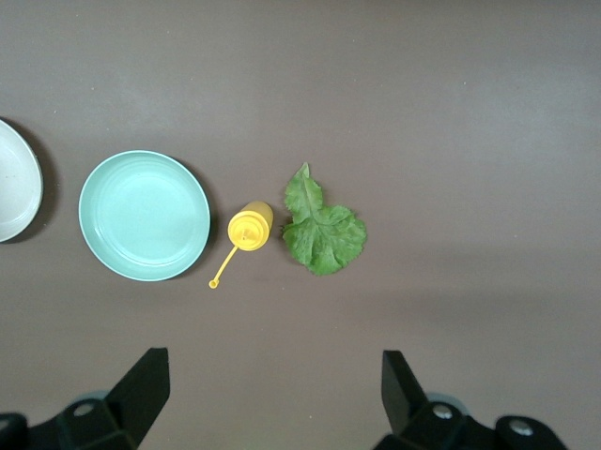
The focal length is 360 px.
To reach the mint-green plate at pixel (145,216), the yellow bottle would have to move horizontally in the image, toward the left.
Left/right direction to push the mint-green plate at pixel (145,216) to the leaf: right.
